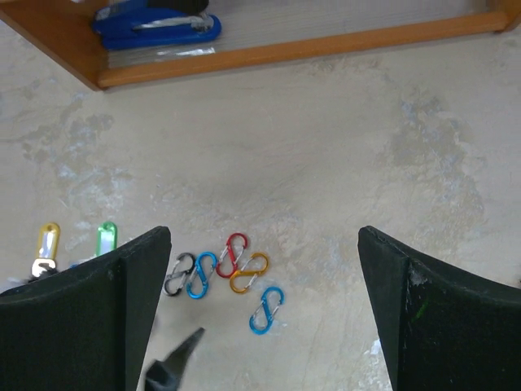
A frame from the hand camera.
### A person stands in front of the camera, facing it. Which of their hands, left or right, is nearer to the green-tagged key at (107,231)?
Right

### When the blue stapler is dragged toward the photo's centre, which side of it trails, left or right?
Left

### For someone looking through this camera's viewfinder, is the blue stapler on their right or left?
Left

